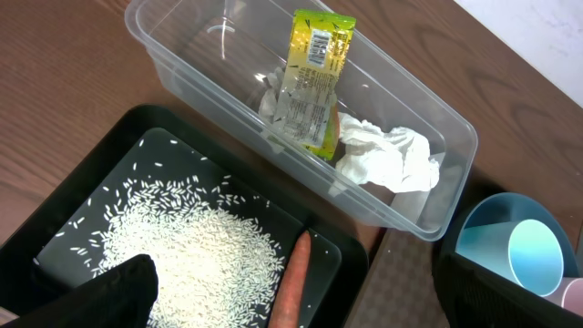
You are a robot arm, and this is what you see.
Question: To slide the white tissue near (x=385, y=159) toward the centre of the photo, which side of it should you push on, right or left?
Answer: Right.

Question: To carry something from the light blue cup over to the white tissue, which direction in the camera image does the arm travel, right or left?
Answer: Left.

Question: Which of the orange carrot or the white tissue sits with a smaller gap to the image's upper border?
Answer: The white tissue.

Question: In Hebrew reading order, which of the light blue cup or the orange carrot would be read last?
Answer: The orange carrot.

